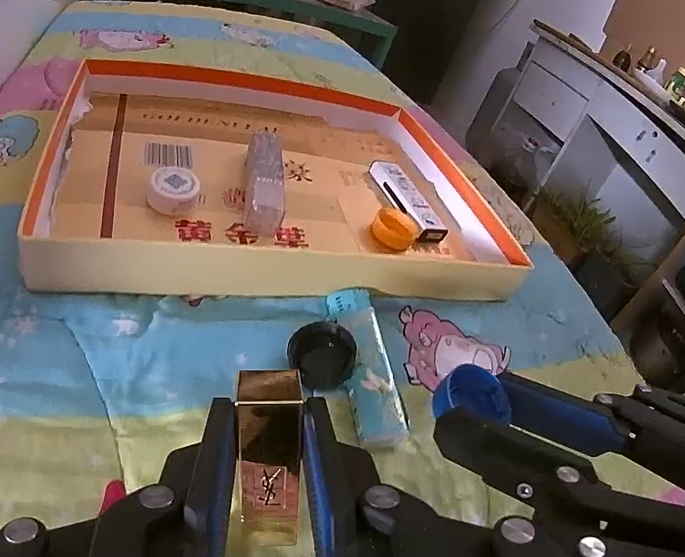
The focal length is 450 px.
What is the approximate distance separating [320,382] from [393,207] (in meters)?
0.17

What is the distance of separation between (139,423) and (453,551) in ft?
0.41

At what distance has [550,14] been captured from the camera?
1.76m

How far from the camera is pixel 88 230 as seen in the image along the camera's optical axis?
20.0 cm

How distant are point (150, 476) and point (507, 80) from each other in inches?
75.09

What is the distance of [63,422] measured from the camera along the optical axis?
5.23 inches

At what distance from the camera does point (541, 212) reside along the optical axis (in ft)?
4.54

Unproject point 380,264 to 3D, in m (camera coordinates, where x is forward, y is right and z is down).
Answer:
(0.227, 0.020, -0.007)

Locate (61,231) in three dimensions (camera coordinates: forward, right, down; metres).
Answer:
(0.192, -0.141, -0.025)

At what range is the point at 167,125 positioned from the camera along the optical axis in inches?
11.54

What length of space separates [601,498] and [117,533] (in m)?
0.11

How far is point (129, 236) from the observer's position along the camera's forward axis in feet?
0.68

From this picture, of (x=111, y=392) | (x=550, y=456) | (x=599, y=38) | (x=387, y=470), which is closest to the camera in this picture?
(x=550, y=456)

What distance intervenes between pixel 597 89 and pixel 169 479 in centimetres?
150.0

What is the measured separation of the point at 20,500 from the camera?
0.347 ft

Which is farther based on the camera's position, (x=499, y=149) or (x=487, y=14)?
(x=487, y=14)

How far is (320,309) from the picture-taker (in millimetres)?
225

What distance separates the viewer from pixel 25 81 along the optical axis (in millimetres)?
293

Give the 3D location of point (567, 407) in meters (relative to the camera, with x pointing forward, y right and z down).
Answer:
(0.142, 0.084, 0.045)

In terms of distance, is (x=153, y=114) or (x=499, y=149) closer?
(x=153, y=114)

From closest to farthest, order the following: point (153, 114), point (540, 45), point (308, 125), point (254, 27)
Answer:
1. point (153, 114)
2. point (308, 125)
3. point (254, 27)
4. point (540, 45)

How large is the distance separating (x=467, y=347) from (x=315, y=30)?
73.2cm

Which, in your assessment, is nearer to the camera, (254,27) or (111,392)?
(111,392)
